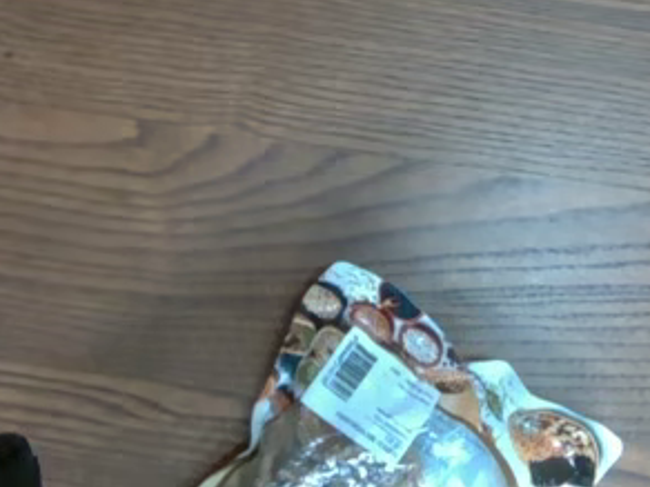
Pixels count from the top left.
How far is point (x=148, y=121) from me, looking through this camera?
About 0.365 metres
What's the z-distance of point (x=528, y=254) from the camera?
About 0.340 metres
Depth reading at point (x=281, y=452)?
About 0.324 metres
